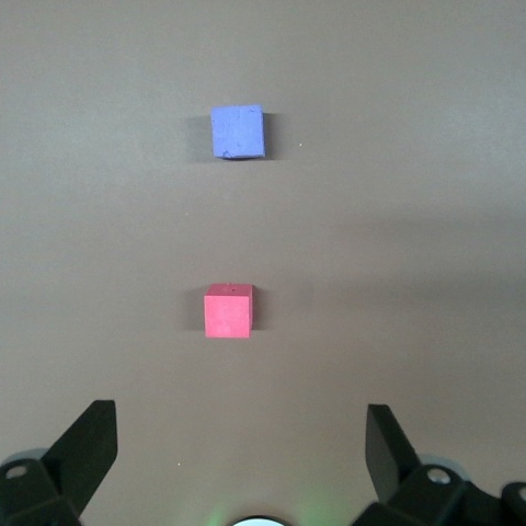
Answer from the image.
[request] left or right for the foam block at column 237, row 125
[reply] Left
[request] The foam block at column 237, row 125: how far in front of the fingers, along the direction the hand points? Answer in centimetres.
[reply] 36.6 centimetres
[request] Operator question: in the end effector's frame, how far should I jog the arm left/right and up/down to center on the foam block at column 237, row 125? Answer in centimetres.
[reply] 2.8 centimetres to the left / 20.2 centimetres up
